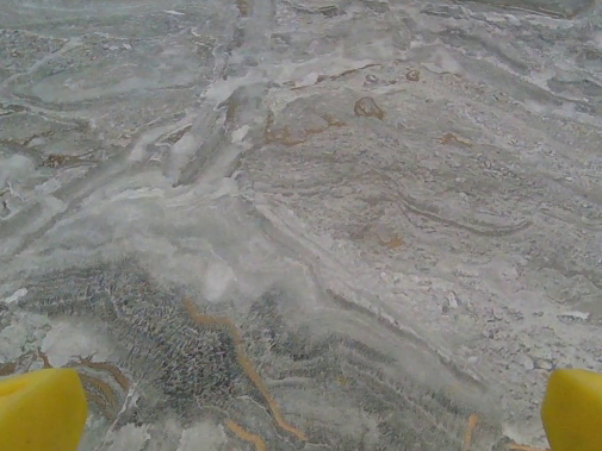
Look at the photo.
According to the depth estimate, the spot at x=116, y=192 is 19.6cm from the camera.
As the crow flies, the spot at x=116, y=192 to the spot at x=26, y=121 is 7.1cm.
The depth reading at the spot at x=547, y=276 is 16.6cm.
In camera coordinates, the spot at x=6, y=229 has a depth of 18.7cm.
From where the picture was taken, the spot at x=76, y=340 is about 15.9cm away.
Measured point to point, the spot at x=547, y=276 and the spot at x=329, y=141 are 10.4cm apart.
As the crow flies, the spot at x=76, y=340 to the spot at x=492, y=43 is 24.2cm.
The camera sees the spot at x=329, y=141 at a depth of 20.9cm.
